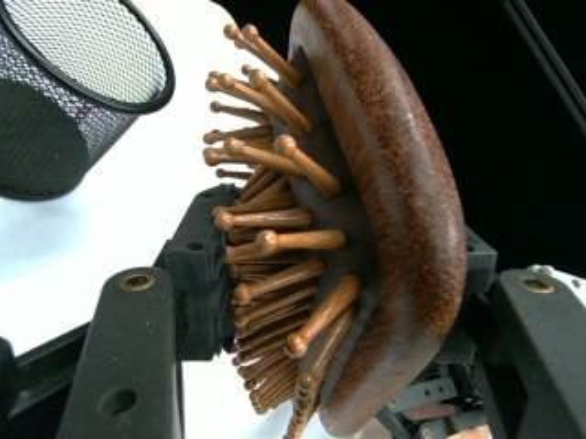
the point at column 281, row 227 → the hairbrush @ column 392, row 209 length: 3.2 cm
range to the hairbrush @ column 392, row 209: 6.4 cm
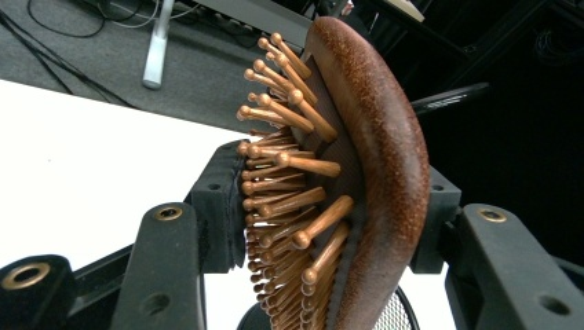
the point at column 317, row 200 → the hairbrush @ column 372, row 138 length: 2.6 cm
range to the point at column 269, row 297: 9.3 cm
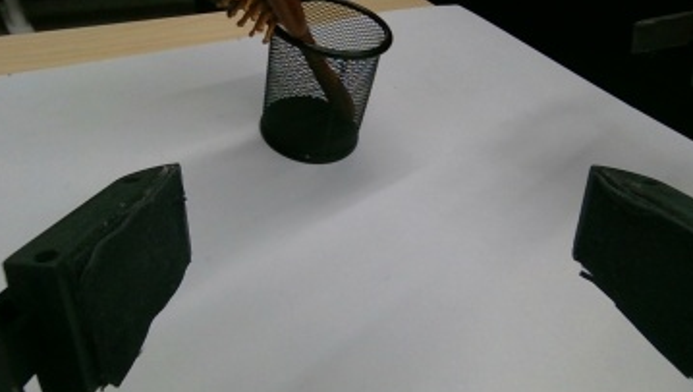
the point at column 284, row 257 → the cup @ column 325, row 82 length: 11.9 cm
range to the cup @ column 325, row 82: 28.0 cm
